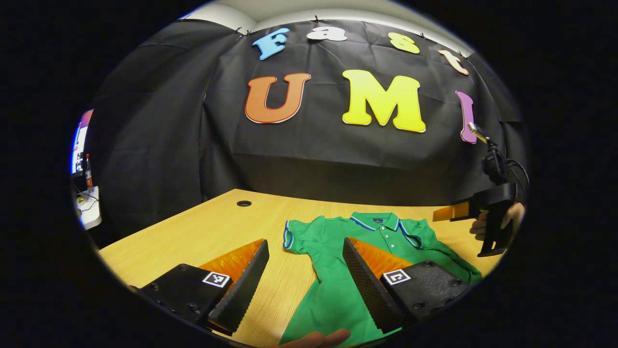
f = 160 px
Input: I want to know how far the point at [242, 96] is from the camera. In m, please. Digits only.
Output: 0.587
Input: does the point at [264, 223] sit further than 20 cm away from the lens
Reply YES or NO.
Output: YES
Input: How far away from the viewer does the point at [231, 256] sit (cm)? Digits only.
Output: 9.7
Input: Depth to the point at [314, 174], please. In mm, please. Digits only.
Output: 577
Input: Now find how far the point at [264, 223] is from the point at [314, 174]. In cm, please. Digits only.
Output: 28.5
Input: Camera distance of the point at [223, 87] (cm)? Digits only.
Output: 55.7
